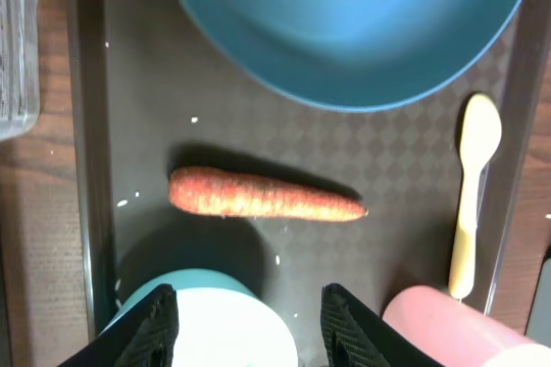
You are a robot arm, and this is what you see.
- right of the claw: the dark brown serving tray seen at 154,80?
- No.
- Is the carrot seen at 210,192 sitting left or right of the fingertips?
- Confirmed: left.
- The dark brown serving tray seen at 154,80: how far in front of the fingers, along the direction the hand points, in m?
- Looks like 0.124 m.
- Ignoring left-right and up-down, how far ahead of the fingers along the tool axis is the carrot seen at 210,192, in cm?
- 9.1 cm along the approach axis.
